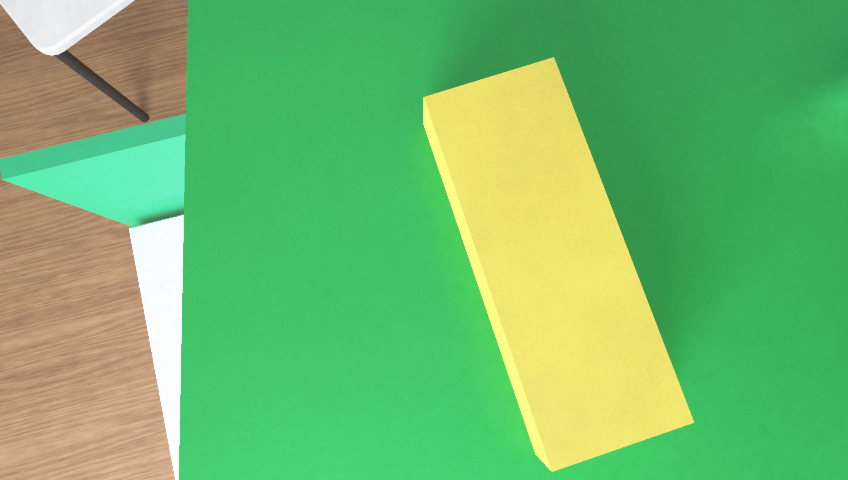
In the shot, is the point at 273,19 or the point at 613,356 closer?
the point at 613,356

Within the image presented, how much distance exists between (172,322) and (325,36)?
22.41 inches

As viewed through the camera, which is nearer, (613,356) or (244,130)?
(613,356)

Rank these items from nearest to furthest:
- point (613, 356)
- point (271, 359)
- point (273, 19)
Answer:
point (613, 356), point (271, 359), point (273, 19)

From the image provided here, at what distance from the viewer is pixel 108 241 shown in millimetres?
1691

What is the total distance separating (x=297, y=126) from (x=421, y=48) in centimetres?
6.5

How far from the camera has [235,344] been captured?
234mm

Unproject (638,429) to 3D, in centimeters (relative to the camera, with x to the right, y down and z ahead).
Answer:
(7.5, 6.7, 20.2)

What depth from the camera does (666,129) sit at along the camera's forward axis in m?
0.25

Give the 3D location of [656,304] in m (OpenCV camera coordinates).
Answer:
(0.096, 0.027, 0.238)

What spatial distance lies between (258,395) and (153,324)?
1.831 feet

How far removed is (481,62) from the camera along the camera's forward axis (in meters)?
0.25

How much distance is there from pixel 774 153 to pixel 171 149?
512 millimetres

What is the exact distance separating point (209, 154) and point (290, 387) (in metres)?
0.10

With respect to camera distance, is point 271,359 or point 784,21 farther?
point 784,21

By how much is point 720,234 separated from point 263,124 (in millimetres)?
201

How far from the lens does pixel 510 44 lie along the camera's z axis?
25.5cm

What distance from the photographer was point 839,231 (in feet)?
0.80

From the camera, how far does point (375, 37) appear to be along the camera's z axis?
256 mm

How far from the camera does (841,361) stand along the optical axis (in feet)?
0.77

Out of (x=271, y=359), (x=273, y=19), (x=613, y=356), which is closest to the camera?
(x=613, y=356)

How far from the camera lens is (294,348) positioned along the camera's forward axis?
0.23 metres

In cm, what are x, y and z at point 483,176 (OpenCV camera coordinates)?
(2.2, -2.4, 21.6)
